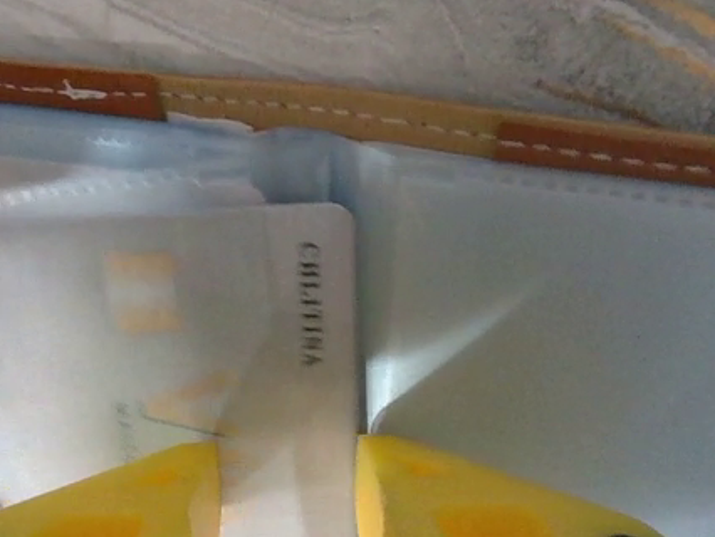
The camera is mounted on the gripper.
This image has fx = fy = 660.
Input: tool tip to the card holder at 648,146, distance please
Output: My estimate: 6.3 centimeters.
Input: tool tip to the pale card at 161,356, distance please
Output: My estimate: 2.5 centimeters.
